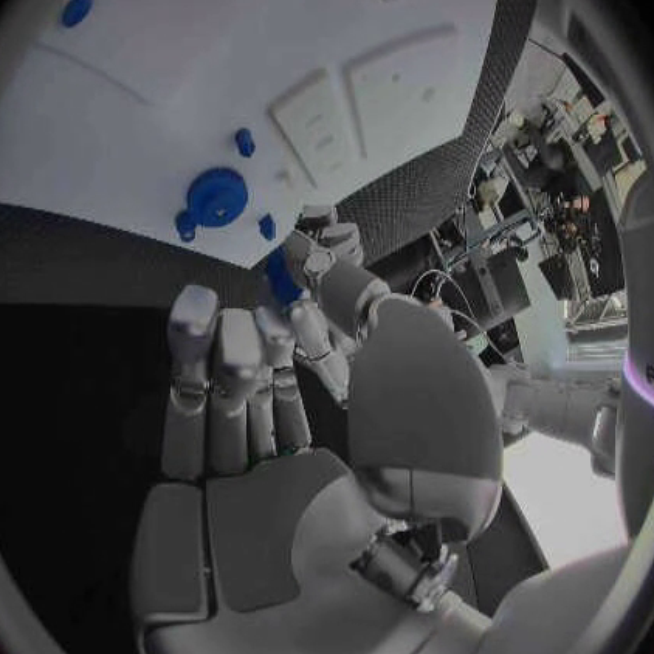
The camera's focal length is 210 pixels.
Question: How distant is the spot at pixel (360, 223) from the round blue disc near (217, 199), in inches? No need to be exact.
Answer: I'd say 11 inches.

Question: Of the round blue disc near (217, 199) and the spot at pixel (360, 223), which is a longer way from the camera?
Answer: The spot at pixel (360, 223), I'd say.

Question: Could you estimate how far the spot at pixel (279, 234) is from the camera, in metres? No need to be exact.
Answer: About 0.29 metres from the camera.

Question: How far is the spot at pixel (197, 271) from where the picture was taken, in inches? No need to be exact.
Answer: The depth is 11 inches.

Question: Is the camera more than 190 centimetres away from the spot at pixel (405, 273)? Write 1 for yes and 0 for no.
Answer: 0

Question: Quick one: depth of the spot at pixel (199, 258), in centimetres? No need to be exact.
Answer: 25 centimetres, roughly.

